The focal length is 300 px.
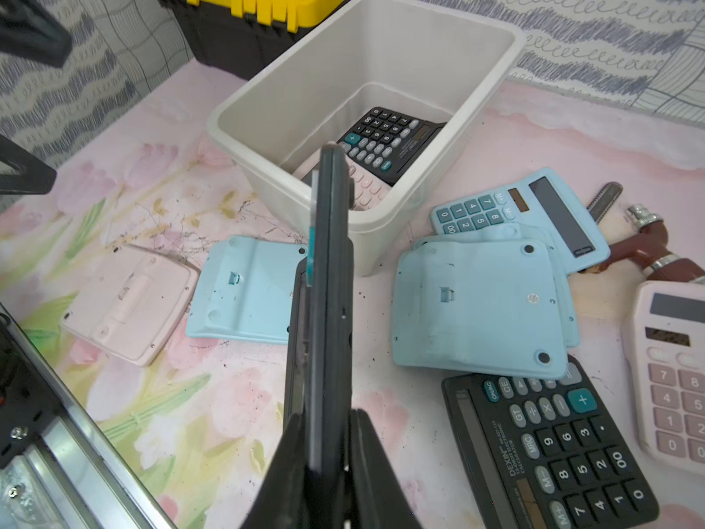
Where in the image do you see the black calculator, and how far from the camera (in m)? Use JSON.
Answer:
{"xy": [327, 274], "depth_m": 0.086}

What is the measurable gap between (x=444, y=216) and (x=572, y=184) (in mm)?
178

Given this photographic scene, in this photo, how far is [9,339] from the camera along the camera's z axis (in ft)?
1.093

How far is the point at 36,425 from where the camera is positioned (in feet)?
0.939

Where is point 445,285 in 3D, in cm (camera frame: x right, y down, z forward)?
(8.8, 1.8, 29.6)

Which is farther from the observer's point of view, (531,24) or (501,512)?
(531,24)

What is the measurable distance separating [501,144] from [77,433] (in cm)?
62.5

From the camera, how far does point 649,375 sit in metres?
0.290

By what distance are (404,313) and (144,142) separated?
526mm

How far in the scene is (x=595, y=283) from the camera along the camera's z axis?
351 millimetres

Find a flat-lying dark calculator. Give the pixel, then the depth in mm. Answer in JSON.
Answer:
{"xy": [547, 440], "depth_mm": 266}

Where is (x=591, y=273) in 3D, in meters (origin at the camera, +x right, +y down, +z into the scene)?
(0.262, 0.009, 0.356)

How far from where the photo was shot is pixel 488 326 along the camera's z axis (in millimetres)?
275

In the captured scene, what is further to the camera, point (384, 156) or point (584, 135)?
point (584, 135)

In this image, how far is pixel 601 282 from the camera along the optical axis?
35.2 cm

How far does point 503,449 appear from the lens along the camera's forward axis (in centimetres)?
26.0

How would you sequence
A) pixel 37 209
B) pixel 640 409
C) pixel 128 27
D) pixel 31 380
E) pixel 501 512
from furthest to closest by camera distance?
pixel 128 27
pixel 37 209
pixel 31 380
pixel 640 409
pixel 501 512

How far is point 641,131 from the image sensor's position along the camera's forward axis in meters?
0.449

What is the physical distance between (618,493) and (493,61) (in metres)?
0.395
